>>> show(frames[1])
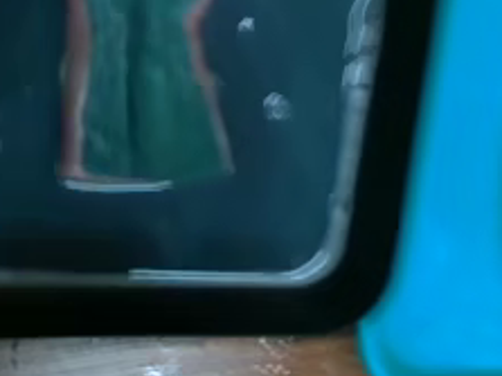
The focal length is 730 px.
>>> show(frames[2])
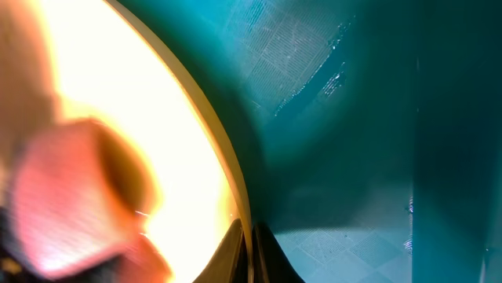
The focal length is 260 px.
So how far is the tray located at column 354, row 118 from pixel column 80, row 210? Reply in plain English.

It's about 4.2 inches.

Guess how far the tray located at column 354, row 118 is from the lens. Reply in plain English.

I'd estimate 2.8 inches.

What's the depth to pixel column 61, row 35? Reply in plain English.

3.5 inches or so.

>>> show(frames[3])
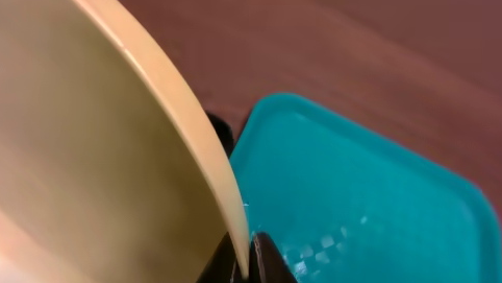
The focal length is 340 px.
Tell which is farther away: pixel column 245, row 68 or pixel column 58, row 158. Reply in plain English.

Pixel column 245, row 68, by depth.

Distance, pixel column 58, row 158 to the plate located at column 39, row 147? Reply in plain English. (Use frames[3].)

0.3 inches

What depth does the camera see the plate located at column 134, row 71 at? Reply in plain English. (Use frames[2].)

Roughly 3.5 inches from the viewpoint.

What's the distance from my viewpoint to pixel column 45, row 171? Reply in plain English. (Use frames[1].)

Maybe 9.4 inches.

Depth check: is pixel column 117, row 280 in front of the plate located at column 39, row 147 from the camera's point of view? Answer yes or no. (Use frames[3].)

No

